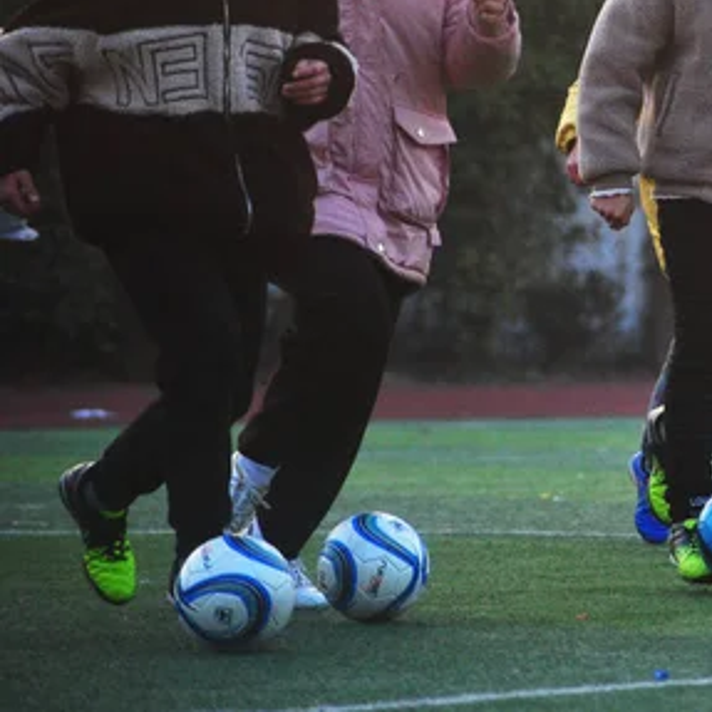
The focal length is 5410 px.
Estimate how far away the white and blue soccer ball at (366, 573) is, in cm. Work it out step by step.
Edge pixels: (316, 566), (430, 566)
Actual size: about 28.1 cm
Size in the image = 430 - 316 = 114 px
Distance = focal length * actual size / size in the image = 5410 * 28.1 / 114 = 1333.5 cm
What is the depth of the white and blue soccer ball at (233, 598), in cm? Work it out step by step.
Edge pixels: (172, 592), (295, 592)
Actual size: about 27.6 cm
Size in the image = 295 - 172 = 123 px
Distance = focal length * actual size / size in the image = 5410 * 27.6 / 123 = 1214.0 cm
